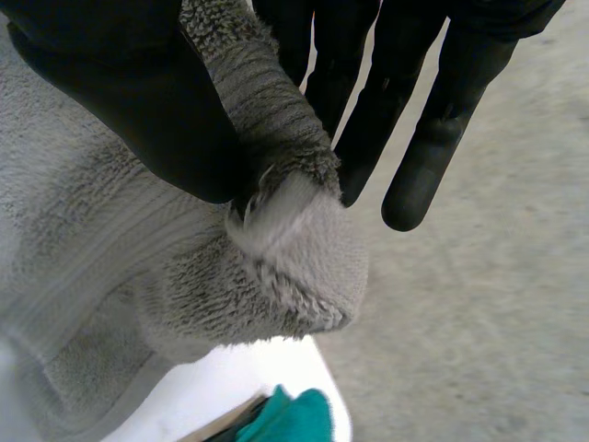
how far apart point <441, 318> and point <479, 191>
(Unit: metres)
~0.209 metres

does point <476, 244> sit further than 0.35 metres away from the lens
Yes

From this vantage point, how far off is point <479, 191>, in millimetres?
~534 millimetres

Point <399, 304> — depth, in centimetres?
~62.2 centimetres

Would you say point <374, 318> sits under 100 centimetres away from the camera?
Yes

